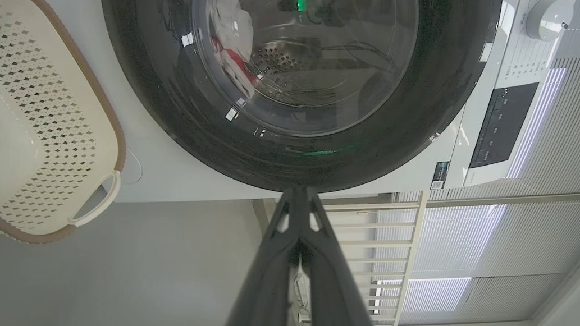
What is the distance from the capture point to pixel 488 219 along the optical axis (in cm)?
150.9

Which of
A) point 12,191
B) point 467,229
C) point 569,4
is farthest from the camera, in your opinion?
point 467,229

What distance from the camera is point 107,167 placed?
431mm

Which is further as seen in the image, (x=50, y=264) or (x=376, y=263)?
(x=376, y=263)

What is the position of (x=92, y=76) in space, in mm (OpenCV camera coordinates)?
(-280, -123, 387)

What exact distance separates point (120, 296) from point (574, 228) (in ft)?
7.17

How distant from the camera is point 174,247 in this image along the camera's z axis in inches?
31.59

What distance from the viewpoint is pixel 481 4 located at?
268 mm

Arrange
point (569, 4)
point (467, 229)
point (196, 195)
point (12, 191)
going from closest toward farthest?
point (569, 4), point (12, 191), point (196, 195), point (467, 229)

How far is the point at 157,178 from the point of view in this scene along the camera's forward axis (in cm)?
51.1

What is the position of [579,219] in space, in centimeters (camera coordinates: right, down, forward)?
(164.4, 33.0, 139.5)

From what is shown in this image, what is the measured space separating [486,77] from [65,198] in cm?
61.1

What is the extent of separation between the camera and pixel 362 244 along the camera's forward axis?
168.9 centimetres

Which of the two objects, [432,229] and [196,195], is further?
[432,229]

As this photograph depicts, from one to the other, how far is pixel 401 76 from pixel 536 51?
0.618 feet

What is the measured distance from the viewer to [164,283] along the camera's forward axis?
755 mm

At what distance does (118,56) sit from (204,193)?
273mm

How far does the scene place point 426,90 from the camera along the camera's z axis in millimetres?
342

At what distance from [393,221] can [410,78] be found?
1.40 metres

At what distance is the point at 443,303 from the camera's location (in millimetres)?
2099

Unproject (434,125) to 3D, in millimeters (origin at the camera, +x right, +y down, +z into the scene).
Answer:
(199, -51, 359)

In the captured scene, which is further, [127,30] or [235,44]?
[235,44]

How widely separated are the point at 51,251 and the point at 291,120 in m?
0.44
